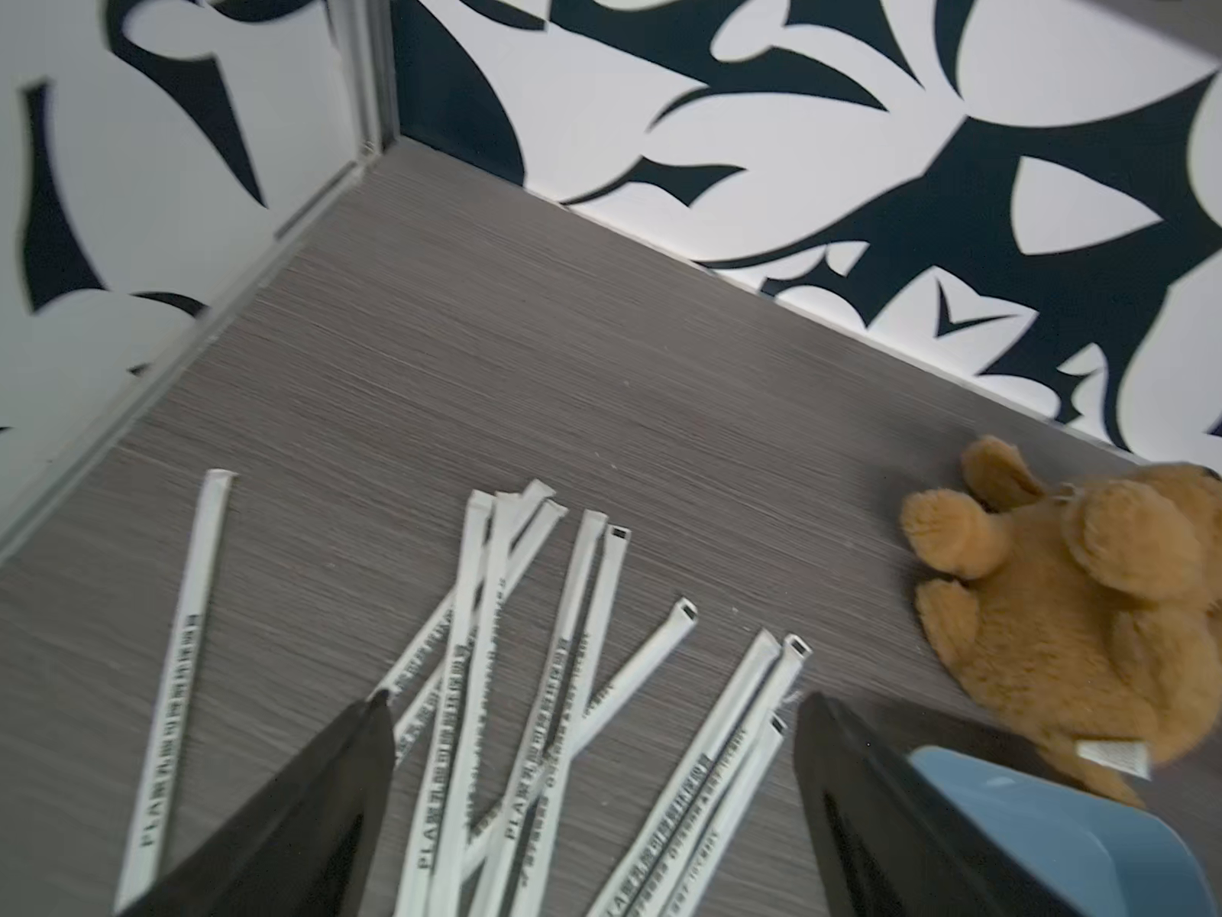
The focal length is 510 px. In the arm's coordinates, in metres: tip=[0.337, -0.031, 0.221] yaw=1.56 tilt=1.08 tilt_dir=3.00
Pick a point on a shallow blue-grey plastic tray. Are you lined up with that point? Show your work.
Shallow blue-grey plastic tray: at (1103, 851)
Spot straight below the gripper: (488, 785)
Gap right in the picture ≈ 0.359 m
Gap up in the picture ≈ -0.029 m
Picture right, in the arm's axes = (cos(yaw), sin(yaw)) = (cos(1.56), sin(1.56)) = (0.011, 1.000)
Picture up, in the arm's axes = (-sin(yaw), cos(yaw)) = (-1.000, 0.011)
Move = gap right × picture right + gap up × picture up = 0.359 × (0.011, 1.000) + (-0.029) × (-1.000, 0.011) = (0.033, 0.359) m
New position = tip + move = (0.337, -0.031) + (0.033, 0.359) = (0.370, 0.328) m
Distance to move = √(0.033² + 0.359²) = 0.361 m
Lined up (within 0.02 m)? 0.361 ≥ 0.02, so no
